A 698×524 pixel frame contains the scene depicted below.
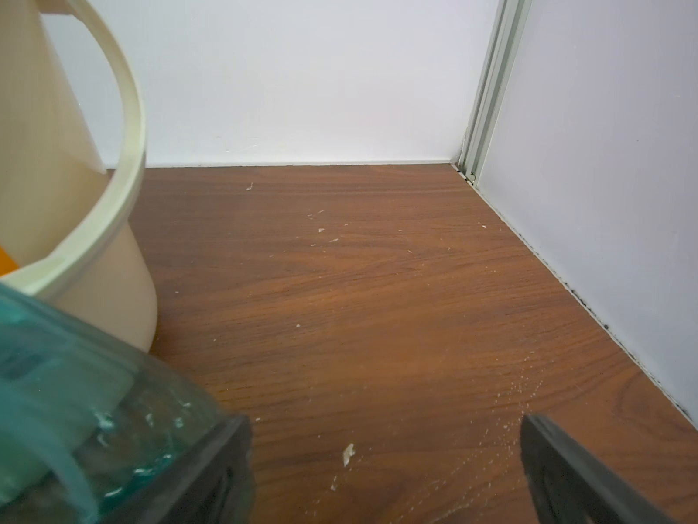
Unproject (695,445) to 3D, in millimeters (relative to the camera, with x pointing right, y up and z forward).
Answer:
(229, -113, 174)

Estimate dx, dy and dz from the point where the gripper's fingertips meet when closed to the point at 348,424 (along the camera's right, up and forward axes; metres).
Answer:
(-0.008, -0.042, 0.086)

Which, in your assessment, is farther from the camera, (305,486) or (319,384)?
(319,384)

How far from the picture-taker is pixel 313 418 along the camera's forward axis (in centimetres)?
18.3

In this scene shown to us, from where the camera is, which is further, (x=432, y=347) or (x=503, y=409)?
(x=432, y=347)

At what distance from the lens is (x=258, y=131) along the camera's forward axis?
44.0cm

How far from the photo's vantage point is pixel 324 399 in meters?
0.19

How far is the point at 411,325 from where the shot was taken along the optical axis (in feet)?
0.78

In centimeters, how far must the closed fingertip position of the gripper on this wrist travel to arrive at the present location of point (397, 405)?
10.5

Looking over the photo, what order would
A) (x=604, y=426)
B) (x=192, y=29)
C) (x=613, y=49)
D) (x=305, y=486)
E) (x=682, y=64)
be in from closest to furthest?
(x=305, y=486) < (x=604, y=426) < (x=682, y=64) < (x=613, y=49) < (x=192, y=29)

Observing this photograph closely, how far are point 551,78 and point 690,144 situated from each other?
18.4 centimetres

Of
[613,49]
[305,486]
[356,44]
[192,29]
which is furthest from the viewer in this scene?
[356,44]

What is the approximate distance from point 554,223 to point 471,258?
0.431 ft

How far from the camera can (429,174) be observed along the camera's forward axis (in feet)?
1.51

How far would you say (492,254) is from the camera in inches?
12.48

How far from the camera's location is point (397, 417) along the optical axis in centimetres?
18.4

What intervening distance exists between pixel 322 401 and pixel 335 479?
1.65 inches

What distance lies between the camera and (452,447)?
17.1cm

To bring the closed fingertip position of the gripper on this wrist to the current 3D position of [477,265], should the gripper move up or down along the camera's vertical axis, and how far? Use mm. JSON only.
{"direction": "up", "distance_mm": 48}

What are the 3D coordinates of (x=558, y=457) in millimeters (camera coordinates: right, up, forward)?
(52, -45, 68)

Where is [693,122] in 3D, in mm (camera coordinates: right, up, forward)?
(268, 102, 206)

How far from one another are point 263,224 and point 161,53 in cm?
23.9

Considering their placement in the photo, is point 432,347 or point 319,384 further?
point 432,347

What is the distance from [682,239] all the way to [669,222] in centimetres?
1.6

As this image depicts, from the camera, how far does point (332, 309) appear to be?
9.73 inches

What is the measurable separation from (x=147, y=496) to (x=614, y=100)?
414 mm

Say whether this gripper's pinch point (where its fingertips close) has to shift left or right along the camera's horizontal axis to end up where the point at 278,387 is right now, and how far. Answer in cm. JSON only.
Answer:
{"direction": "left", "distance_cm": 5.4}
